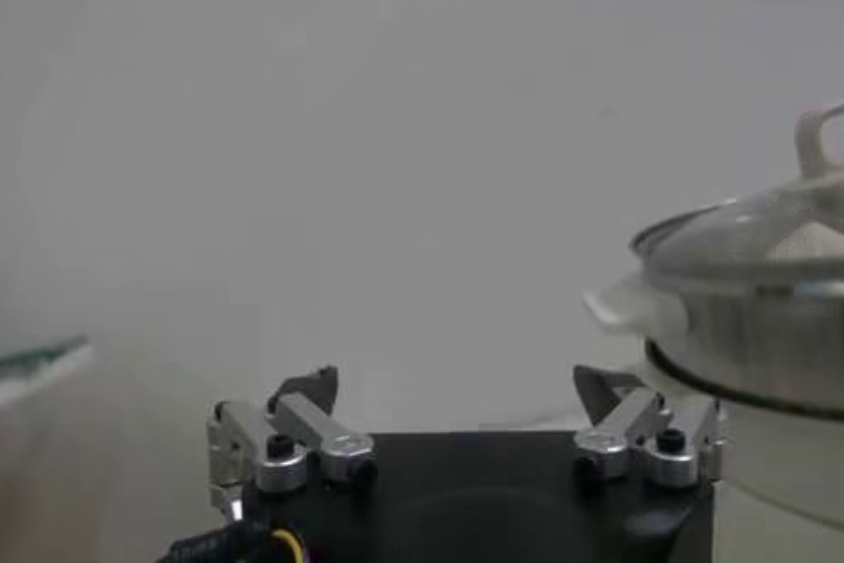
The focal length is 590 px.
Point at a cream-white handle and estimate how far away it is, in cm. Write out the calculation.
Position in the image: (638, 309)
Edges: (586, 305), (683, 305)
Span in the image = 683 − 586 = 97 px
True span ≈ 5.7 cm
Depth = focal length × true span / span in the image = 590 × 5.7 / 97 = 34.7 cm
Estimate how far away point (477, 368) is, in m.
0.684
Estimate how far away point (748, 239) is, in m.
0.450
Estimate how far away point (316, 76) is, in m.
0.662
